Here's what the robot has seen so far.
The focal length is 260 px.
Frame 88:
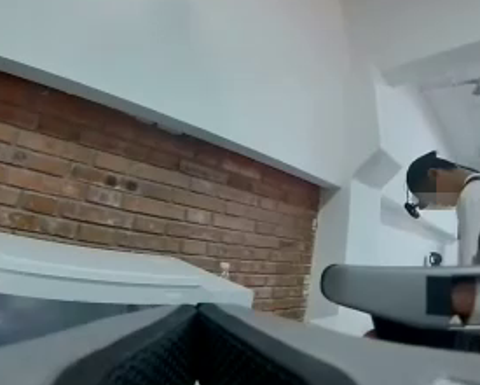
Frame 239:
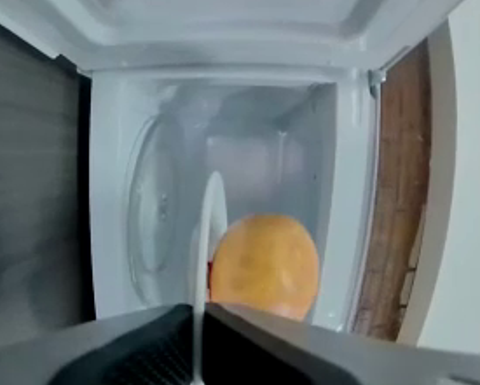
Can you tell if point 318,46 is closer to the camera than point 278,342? no
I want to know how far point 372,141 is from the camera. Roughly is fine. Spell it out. twenty centimetres
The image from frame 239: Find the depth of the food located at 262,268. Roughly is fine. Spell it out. thirteen centimetres
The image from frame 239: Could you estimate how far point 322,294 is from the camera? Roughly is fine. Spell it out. twenty-two centimetres
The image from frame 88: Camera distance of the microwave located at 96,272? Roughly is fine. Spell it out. thirty-two centimetres
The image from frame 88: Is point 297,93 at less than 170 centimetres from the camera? yes
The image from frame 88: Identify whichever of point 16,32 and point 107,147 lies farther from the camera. point 107,147
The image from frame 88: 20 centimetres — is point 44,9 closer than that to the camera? no
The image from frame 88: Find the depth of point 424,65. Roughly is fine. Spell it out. one hundred thirty-six centimetres
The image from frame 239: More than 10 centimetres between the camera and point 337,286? yes
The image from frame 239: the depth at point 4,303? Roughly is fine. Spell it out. thirteen centimetres
